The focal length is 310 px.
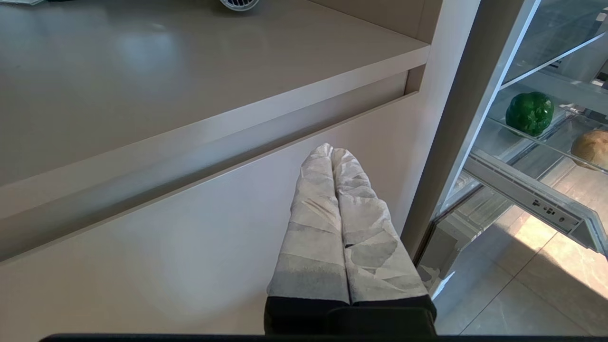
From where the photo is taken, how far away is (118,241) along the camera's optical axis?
20.1 cm

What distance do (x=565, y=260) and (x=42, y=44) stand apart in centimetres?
180.7

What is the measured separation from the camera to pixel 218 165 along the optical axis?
0.22m

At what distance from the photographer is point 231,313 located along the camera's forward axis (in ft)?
1.12

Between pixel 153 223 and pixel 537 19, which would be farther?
pixel 537 19

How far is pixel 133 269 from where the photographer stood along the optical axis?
0.22 m

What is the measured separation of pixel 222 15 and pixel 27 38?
0.18 meters

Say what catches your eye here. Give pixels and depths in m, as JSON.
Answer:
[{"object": "pepper", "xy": [529, 113], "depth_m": 0.584}]

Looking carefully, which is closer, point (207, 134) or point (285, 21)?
point (207, 134)

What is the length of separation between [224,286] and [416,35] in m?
0.31

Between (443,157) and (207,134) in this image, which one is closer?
(207,134)

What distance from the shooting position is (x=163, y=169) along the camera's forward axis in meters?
0.20

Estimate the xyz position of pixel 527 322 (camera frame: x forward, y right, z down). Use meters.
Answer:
(1.154, 0.844, 0.561)

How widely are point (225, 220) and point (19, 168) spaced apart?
0.429ft

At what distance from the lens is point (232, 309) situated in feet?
1.12

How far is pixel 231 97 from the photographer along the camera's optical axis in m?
0.21

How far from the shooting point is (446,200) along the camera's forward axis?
536 mm

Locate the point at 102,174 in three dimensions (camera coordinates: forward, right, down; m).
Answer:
(0.169, -0.110, 0.000)
